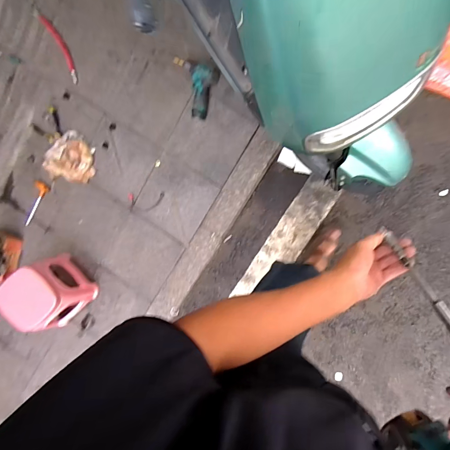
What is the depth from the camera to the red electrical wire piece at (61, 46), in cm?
125.5
